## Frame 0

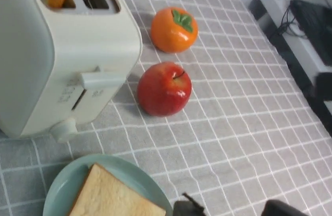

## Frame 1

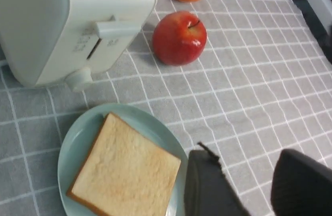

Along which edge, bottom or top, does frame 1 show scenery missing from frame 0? bottom
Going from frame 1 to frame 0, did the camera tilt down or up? up
